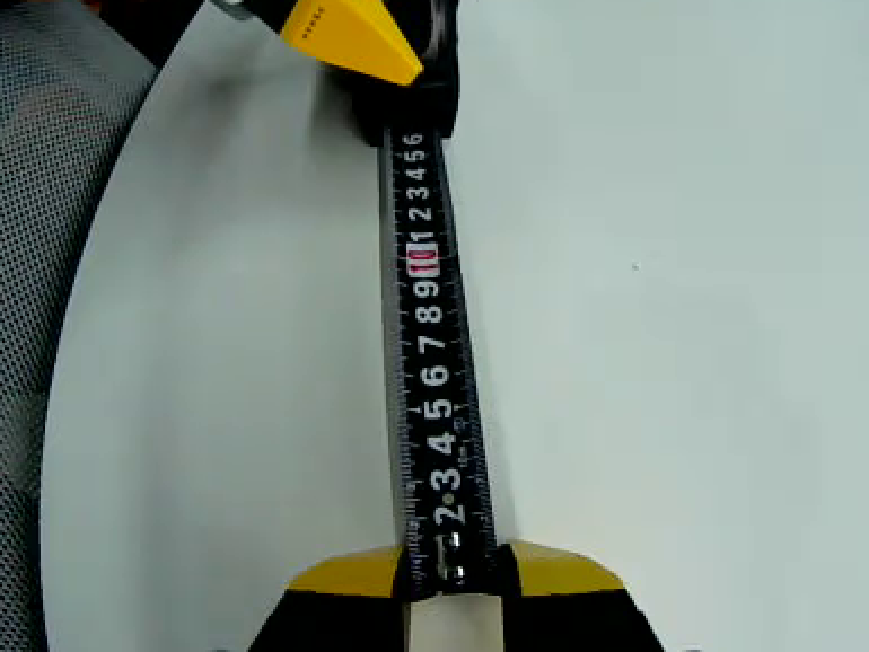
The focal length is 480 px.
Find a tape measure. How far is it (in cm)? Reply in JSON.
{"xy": [441, 472], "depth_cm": 11.6}
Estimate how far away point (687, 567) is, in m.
0.118
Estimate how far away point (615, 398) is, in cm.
14.3
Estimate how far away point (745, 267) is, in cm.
16.0
